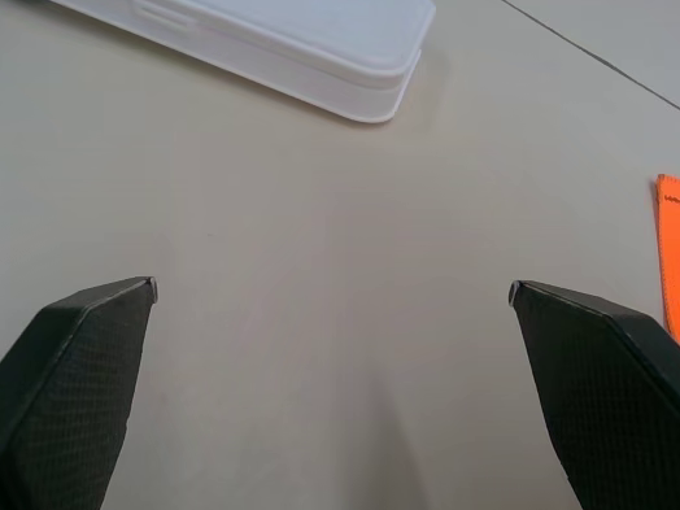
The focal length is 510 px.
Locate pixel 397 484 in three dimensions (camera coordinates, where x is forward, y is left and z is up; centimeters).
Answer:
(11.3, -1.3, -5.1)

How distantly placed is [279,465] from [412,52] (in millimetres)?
146

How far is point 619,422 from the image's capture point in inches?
2.66

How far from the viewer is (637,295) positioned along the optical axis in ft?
0.580

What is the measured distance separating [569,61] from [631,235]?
0.380 ft

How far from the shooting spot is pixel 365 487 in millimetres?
111

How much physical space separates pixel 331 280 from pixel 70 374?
9.0cm

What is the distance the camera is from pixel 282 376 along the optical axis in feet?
0.410

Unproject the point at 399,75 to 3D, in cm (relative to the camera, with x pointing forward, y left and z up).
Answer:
(18.1, -2.0, 6.2)

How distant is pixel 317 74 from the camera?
0.591ft

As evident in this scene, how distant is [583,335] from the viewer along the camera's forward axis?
0.251 ft

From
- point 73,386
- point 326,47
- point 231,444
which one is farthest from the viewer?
point 326,47

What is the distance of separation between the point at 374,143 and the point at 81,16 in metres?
0.120

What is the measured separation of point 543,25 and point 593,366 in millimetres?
268

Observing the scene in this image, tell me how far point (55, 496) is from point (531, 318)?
0.080 metres

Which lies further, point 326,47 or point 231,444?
point 326,47

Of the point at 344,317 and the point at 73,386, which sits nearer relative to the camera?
the point at 73,386

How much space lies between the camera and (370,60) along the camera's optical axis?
0.177 meters

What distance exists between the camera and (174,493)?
0.102 m

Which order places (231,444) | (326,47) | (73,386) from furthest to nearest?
(326,47), (231,444), (73,386)

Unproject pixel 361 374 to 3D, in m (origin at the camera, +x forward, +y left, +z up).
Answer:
(0.129, -0.005, -0.030)

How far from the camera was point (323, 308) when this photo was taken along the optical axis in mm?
139

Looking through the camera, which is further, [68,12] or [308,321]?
[68,12]
